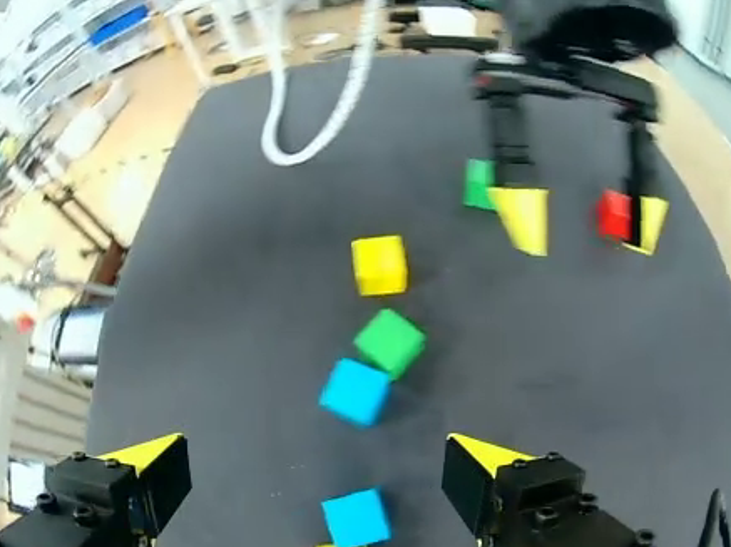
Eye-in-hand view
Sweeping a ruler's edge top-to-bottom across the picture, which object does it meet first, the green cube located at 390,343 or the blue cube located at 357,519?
The green cube.
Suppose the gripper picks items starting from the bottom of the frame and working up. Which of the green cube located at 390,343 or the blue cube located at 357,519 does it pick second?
The green cube.
